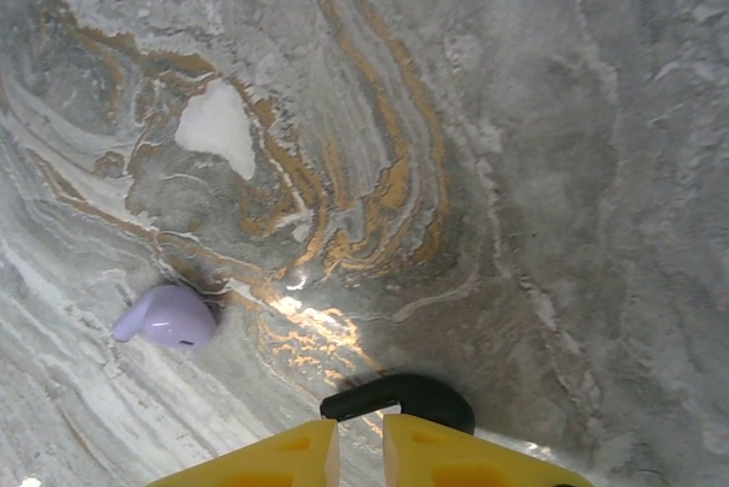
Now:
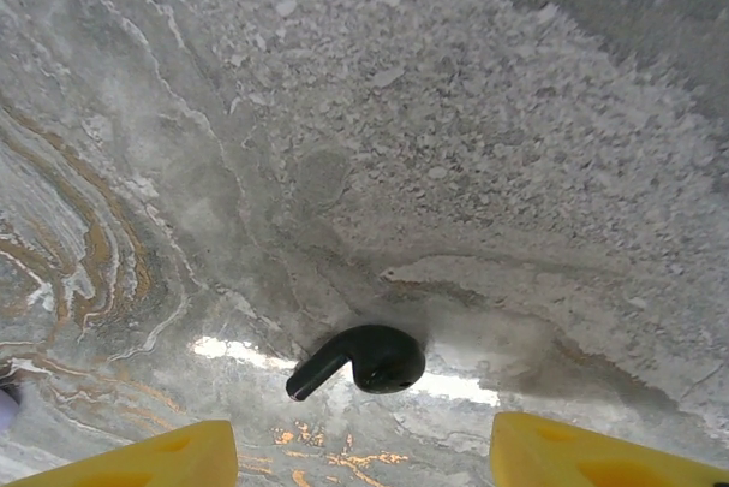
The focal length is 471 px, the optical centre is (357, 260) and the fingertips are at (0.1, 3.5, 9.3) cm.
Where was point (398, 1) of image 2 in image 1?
out of view
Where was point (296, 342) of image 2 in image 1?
[592, 373]
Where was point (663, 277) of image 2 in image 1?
out of view
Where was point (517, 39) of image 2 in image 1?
out of view
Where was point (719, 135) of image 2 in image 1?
out of view
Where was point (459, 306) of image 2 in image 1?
out of view
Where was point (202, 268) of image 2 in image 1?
[514, 253]
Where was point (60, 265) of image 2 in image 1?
[335, 195]
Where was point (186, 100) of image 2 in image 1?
[600, 47]
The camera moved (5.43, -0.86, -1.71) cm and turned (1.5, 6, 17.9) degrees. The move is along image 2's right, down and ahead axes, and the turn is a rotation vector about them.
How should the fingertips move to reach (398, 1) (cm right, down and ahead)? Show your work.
In image 1: out of view, so can't triangulate
Depth by eye ≈ 8.4 cm
Right of the camera = (x − centre x) × depth / focal length = (398 − 357) × 8.4 / 471 = 0.7 cm
Down from the camera = (y − centre y) × depth / focal length = (1 − 260) × 8.4 / 471 = -4.6 cm
Offset = (right, down, depth) − fingertips = (0.7, -4.6, 8.4) − (0.1, 3.5, 9.3) = (0.6, -8.1, -0.9) cm
Between the fingers? no
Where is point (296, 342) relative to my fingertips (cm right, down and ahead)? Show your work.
In image 1: (592, 373)
Lens distortion: small
Corrected for the turn = (592, 373) rotated by (-1.5, -6, -17.9) degrees = (559, 313)
Disparity in x = 559 − 296 = 263 px
Pixels from centre = 559 − 357 = 202 px
Depth = (focal length × move right − pixels from centre × move ahead) / disparity = (471 × 5.43 − 202 × (-1.71)) / 263 = (2557.53 − (-345.42)) / 263 = 2902.95 / 263 = 11.0 cm
Right of the camera = (x − centre x) × depth / focal length = (296 − 357) × 11.0 / 471 = -1.4 cm
Down from the camera = (y − centre y) × depth / focal length = (342 − 260) × 11.0 / 471 = 1.9 cm
Offset = (right, down, depth) − fingertips = (-1.4, 1.9, 11.0) − (0.1, 3.5, 9.3) = (-1.5, -1.6, 1.7) cm
Between the fingers? no
